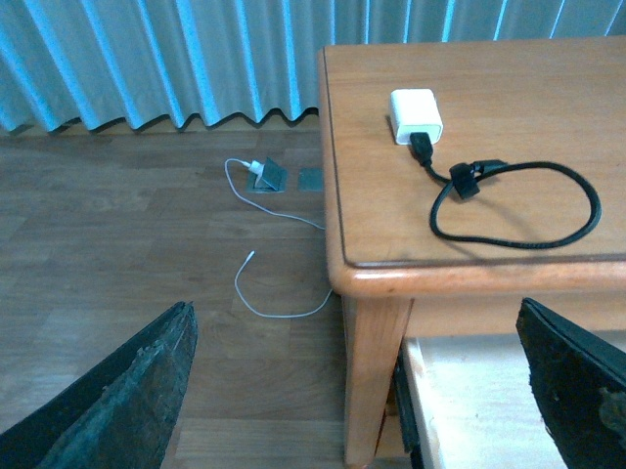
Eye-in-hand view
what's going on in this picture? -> a white block with a black cable plugged into it sits on a wooden table, with dark gripper fingers at the bottom corners, a wood-look floor with a white cord on it, and a blue curtain behind.
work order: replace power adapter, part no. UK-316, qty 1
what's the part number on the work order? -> UK-316
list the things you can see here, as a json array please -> ["wooden table", "white block", "black cable", "white cords", "floor outlet", "wood-look floor", "blue curtain", "dark gripper fingers"]
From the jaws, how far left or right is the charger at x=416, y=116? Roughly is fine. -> Right: 8 centimetres.
